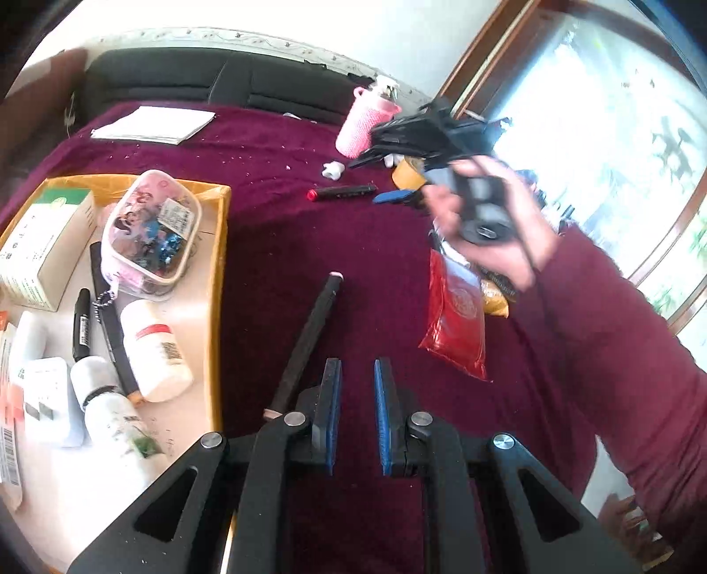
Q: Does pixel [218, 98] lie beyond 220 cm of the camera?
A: No
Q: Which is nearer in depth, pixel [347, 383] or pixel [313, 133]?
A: I'd say pixel [347, 383].
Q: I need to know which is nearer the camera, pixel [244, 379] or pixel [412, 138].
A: Pixel [244, 379] is the nearer one.
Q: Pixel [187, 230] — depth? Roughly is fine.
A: Depth: 18 cm.
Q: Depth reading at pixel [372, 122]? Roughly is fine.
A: The camera is 45 cm from pixel [372, 122].
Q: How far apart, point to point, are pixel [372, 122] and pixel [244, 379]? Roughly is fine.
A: Somewhere around 50 cm.
